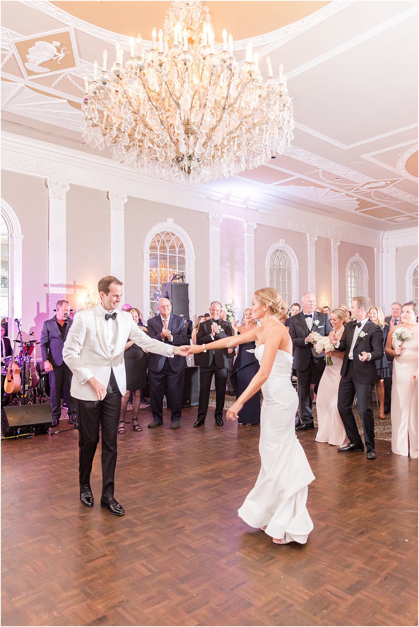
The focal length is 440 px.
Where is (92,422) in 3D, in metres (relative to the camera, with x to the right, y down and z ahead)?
(-0.95, 0.89, 3.56)

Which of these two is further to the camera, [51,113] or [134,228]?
[134,228]

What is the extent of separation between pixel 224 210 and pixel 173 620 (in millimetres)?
10076

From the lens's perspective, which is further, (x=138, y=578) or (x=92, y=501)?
(x=92, y=501)

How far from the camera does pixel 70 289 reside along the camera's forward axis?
847 cm

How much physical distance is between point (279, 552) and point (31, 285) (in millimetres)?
6638

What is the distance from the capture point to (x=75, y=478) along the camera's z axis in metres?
4.32

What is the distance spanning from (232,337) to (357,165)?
7.65 meters

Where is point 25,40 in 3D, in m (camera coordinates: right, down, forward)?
(-2.23, -3.31, 5.30)

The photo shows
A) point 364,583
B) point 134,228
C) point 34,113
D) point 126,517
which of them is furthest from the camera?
point 134,228

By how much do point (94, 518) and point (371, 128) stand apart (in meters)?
7.49

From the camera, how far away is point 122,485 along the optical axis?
413cm

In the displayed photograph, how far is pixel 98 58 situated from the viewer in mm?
5695

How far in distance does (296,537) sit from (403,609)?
792 millimetres

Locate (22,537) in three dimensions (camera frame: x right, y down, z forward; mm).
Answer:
(-1359, 1626, 3170)

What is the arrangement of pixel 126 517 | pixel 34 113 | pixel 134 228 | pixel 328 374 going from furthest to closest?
pixel 134 228, pixel 34 113, pixel 328 374, pixel 126 517

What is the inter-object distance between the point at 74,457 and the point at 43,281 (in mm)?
4177

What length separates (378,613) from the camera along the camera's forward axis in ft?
7.57

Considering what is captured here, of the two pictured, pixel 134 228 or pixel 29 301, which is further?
pixel 134 228

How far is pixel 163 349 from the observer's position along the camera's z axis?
3.84 m

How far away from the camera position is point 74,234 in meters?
8.62

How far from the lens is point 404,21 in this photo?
16.2 ft

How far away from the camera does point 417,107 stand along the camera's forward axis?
6.97 meters
